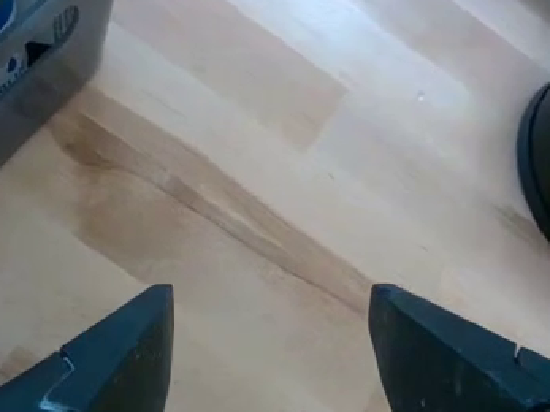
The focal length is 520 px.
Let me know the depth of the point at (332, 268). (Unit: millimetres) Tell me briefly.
Along the camera's viewing axis, the point at (332, 268) is 226 mm out.
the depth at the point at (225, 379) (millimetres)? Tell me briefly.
The distance from the camera to the point at (225, 379) is 199 mm.
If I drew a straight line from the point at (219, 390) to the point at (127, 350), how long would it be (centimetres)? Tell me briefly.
As the crow flies, the point at (219, 390) to the point at (127, 350) is 13.4 cm.
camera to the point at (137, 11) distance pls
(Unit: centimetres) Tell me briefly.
The camera is separated from the point at (137, 11) by 23.3 cm.
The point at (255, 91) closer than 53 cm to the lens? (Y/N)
Y.
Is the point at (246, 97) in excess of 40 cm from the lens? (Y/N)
N.
